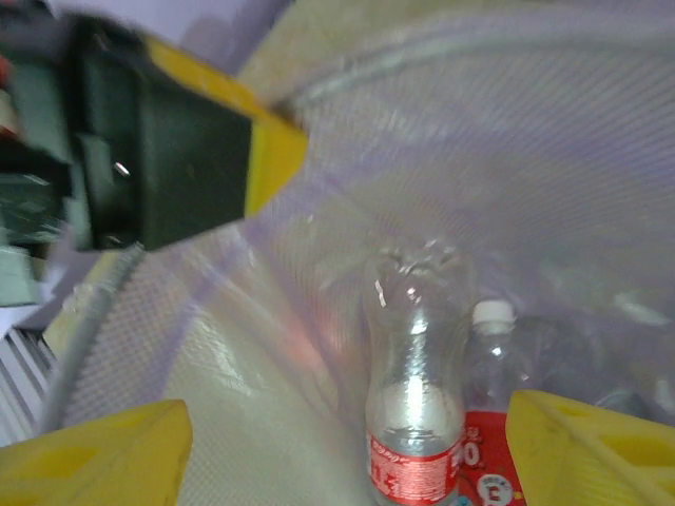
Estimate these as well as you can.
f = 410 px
Could you estimate how far the spot at pixel [65, 375] is from the camera, in cm?
Answer: ~14.5 centimeters.
which one is more distant the spot at pixel [181, 265] or the spot at pixel [47, 345]
Answer: The spot at pixel [47, 345].
What is the depth value of the spot at pixel [269, 40], in cm?
Answer: ~63.6 centimeters.
Of the spot at pixel [127, 142] and the spot at pixel [10, 359], which is a longer way from the camera?
Answer: The spot at pixel [10, 359].
